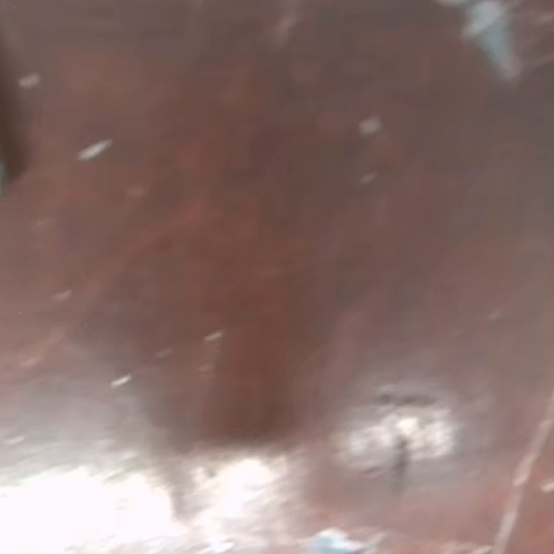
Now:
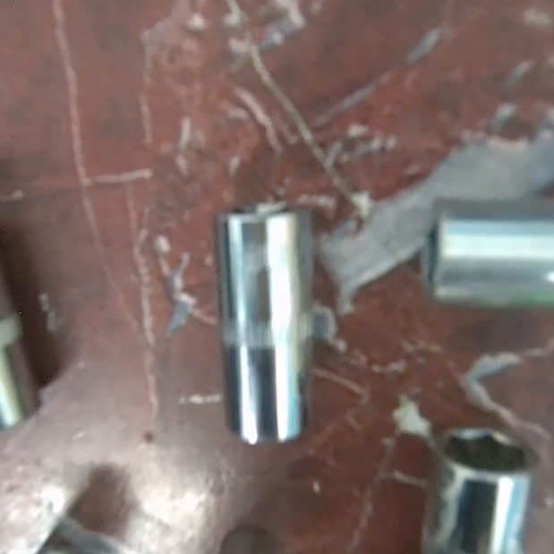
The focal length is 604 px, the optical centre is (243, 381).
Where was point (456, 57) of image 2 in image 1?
out of view
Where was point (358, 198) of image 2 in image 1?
out of view
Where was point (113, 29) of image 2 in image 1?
out of view
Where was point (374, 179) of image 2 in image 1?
out of view
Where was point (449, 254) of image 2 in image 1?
out of view
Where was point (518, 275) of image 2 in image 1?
out of view
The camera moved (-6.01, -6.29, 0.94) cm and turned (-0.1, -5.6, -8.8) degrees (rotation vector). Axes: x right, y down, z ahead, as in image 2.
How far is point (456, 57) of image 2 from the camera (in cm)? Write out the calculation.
In image 1: out of view, so can't triangulate
Depth ~ 6.8 cm
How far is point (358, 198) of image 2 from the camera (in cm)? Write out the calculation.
In image 1: out of view, so can't triangulate
Depth ~ 7.5 cm
